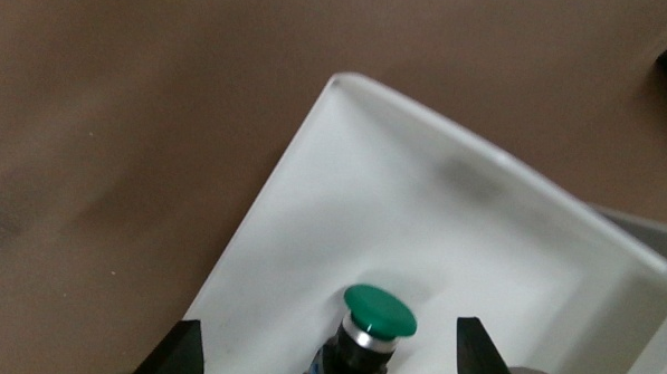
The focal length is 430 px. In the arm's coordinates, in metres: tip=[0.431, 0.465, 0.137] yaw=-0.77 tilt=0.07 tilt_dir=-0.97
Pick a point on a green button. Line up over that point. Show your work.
Green button: at (367, 346)
Going straight down, the gripper lands at: (326, 226)
Error right in the image: about 0.022 m
Error up in the image: about -0.058 m
Image right, in the arm's axes = (cos(yaw), sin(yaw)) = (cos(-0.77), sin(-0.77)) = (0.718, -0.696)
Image up, in the arm's axes = (-sin(yaw), cos(yaw)) = (0.696, 0.718)
Move = error right * image right + error up * image up = 0.022 * (0.718, -0.696) + (-0.058) * (0.696, 0.718) = (-0.025, -0.057) m
New position = tip + move = (0.431, 0.465) + (-0.025, -0.057) = (0.406, 0.408) m
Distance to move = sqrt((-0.025)^2 + (-0.057)^2) = 0.062 m
Lined up to begin with (within 0.02 m)? 0.062 >= 0.02, so no
